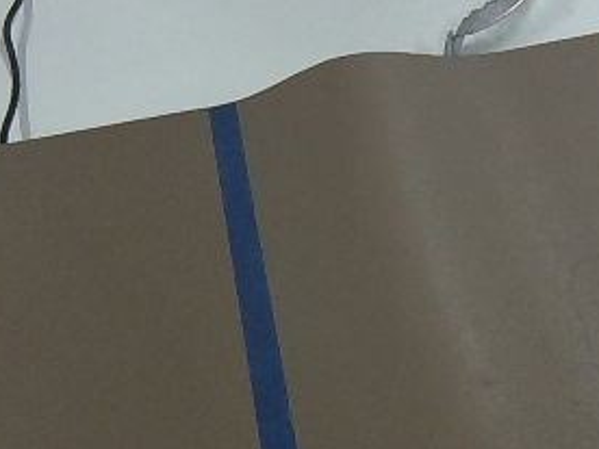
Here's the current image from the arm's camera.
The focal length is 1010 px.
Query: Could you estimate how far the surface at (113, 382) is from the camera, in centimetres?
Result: 30.3 cm
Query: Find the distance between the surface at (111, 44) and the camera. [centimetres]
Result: 55.9 cm
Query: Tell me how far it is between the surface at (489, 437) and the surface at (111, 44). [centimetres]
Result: 35.7 cm
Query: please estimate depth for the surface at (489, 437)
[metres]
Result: 0.275 m
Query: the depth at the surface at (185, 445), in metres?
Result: 0.287 m
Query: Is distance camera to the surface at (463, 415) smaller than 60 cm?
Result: yep
